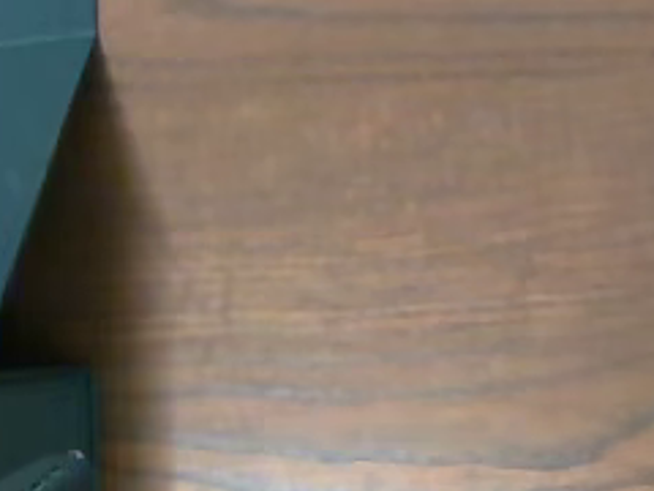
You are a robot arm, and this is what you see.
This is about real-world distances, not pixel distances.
Euclidean distance the point at (181,80) to the point at (83,312) - 120 mm
deeper object, the point at (181,80) vs the point at (543,195) - The point at (181,80)
camera range to the point at (1,42) - 481 mm
camera-to-point at (192,80) distance - 452 mm
the point at (211,238) distance to camera - 440 mm
distance the point at (377,407) to the point at (543,195) - 122 mm
